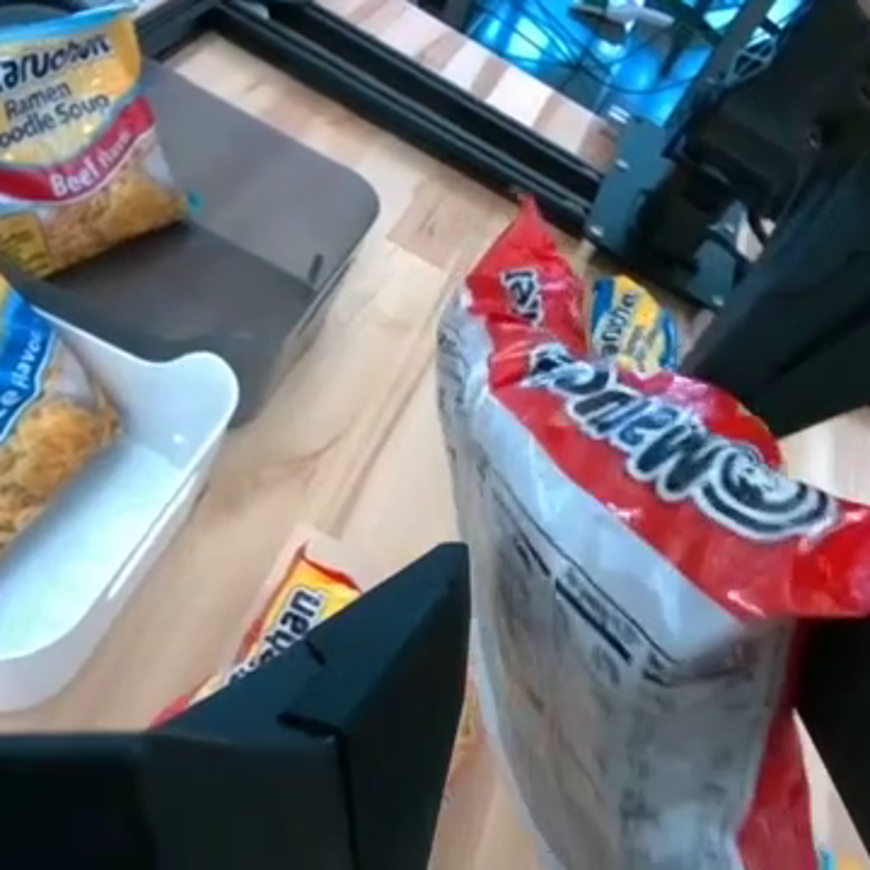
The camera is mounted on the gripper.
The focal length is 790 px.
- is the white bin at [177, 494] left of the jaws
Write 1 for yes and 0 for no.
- 1
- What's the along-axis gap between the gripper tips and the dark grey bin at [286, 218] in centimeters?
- approximately 37.4 centimetres
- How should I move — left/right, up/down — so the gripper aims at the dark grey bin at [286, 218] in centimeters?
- 16.2 centimetres to the left and 2.3 centimetres up
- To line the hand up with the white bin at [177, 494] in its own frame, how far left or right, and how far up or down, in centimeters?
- 14.6 centimetres to the left and 6.1 centimetres down
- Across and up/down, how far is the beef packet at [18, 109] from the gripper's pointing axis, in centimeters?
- 23.7 centimetres to the left and 7.6 centimetres up
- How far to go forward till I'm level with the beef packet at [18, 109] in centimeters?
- approximately 26.3 centimetres
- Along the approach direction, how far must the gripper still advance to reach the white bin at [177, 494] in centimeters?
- approximately 16.7 centimetres
